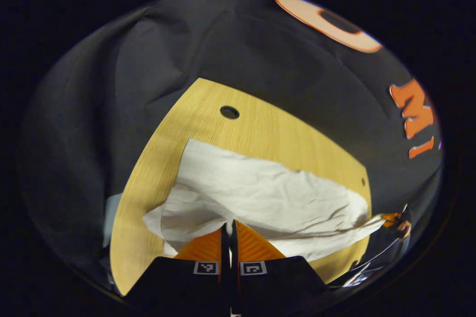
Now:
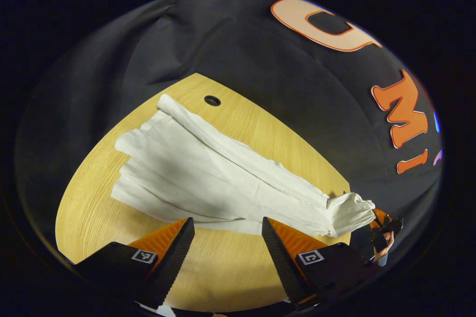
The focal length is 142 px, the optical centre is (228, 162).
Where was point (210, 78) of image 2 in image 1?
[216, 82]
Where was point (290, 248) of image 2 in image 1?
on the gripper
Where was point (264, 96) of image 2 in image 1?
[282, 96]
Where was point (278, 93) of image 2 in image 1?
[298, 92]
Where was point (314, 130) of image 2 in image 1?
[335, 127]
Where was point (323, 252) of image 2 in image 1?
on the gripper
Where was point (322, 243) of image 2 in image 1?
on the gripper
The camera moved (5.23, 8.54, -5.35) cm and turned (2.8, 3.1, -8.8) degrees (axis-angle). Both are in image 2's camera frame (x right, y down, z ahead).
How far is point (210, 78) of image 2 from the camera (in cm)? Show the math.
Match in image 1: (216, 82)
Lens distortion: too large to triangulate
Depth by eye: about 47.0 cm
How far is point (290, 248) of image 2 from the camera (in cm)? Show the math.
Match in image 1: it moves with the camera, so can't triangulate
Depth by eye: about 7.8 cm
